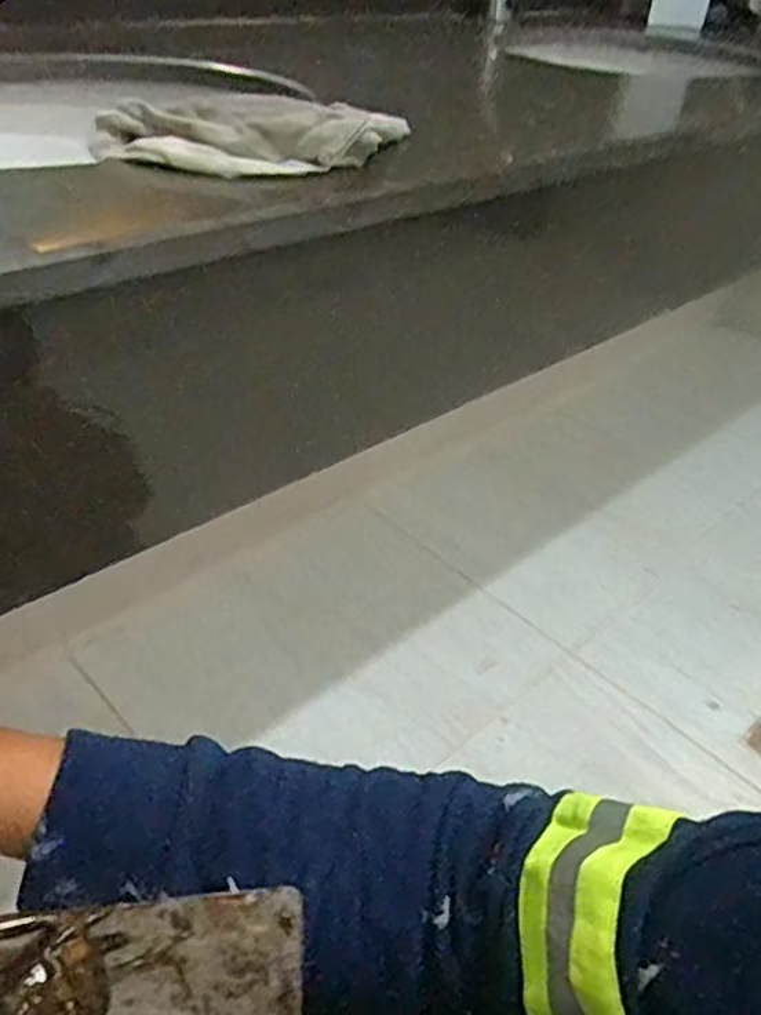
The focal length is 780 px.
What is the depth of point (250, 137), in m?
0.462
